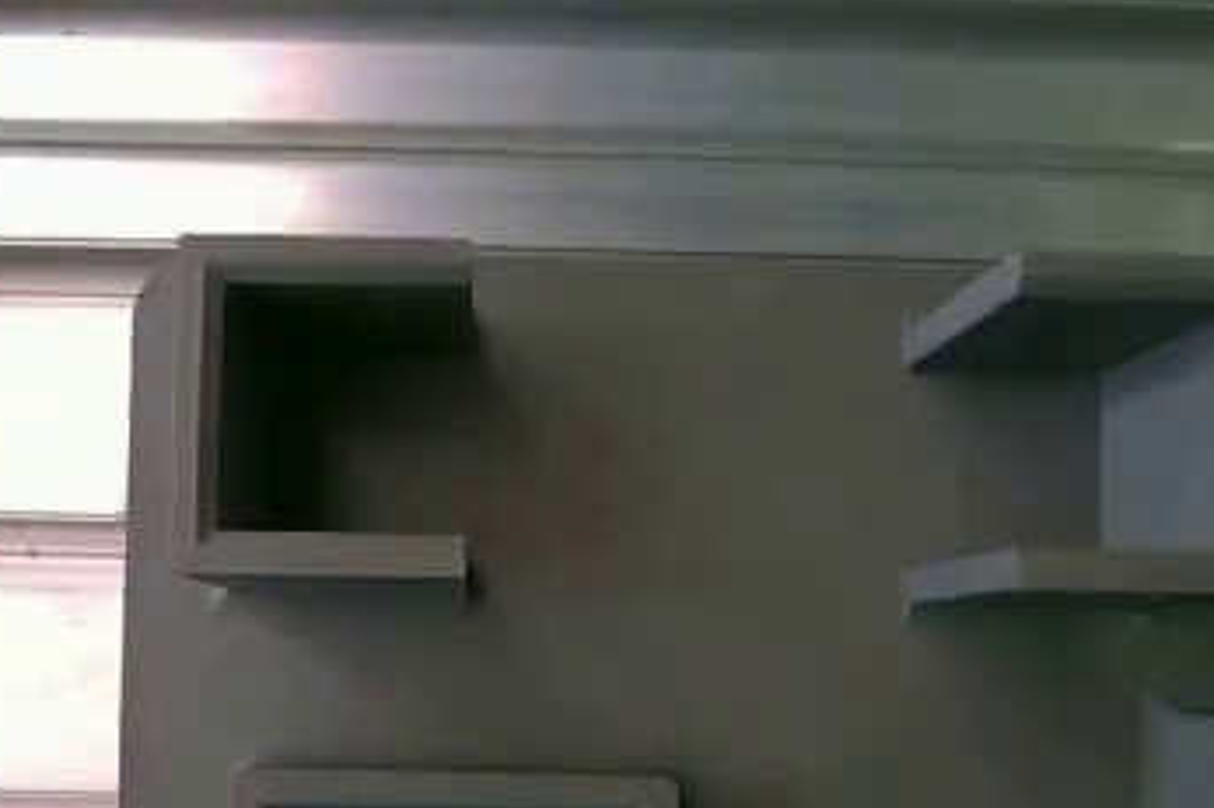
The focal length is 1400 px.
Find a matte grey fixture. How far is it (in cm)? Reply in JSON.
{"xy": [1187, 351], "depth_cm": 16.9}
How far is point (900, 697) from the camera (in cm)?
19.1
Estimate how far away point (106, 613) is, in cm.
20.0
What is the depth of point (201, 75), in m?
0.203
